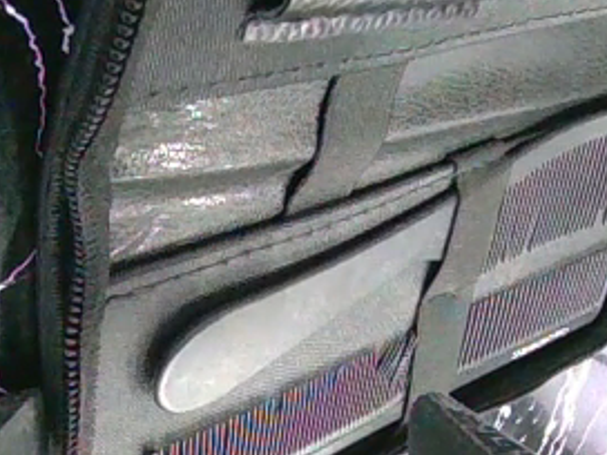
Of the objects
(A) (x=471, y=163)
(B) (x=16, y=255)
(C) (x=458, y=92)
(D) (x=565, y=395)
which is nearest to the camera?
(B) (x=16, y=255)

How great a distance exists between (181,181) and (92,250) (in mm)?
19

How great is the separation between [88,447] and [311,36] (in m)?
0.078

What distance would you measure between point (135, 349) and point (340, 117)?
0.054 meters

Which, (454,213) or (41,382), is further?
(454,213)

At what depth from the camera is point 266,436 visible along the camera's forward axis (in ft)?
0.619

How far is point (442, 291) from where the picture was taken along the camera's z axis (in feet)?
0.703

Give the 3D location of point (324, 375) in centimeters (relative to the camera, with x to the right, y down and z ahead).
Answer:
(0.5, 3.3, 19.5)

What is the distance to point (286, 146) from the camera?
0.149 m

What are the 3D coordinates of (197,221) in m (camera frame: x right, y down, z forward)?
(-0.018, -0.001, 0.145)

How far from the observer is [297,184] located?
0.518 feet

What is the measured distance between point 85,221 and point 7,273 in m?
0.019

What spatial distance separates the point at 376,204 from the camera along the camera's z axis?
0.178 meters

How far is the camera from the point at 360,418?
8.35 inches

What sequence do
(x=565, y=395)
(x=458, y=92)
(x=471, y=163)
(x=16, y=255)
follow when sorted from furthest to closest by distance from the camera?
(x=565, y=395) → (x=471, y=163) → (x=458, y=92) → (x=16, y=255)

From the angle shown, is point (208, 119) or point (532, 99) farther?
point (532, 99)

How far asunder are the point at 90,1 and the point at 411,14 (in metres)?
0.061

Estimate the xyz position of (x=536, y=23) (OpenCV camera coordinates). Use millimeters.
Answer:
(46, -40, 180)

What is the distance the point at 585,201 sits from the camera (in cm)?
24.4

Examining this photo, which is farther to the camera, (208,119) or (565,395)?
(565,395)

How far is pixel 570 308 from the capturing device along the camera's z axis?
27.7 cm

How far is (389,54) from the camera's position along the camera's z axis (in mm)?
152
